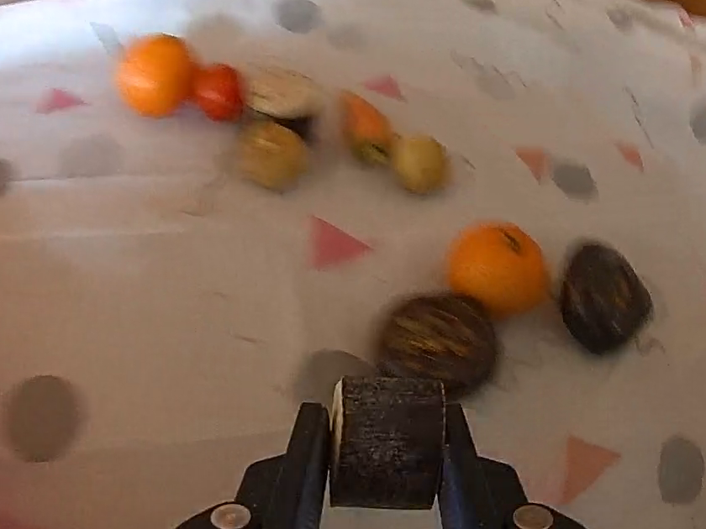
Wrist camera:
To get to the carrot, does the orange at (497, 267) need to travel up or down in the frame?
Answer:
up
From the camera's view, to reach the tomato at (218, 93), which way must the orange at (497, 267) travel horizontally?
Answer:
left
Locate the orange at (497, 267) first; is the carrot on its left or right side in the image?
Answer:
left
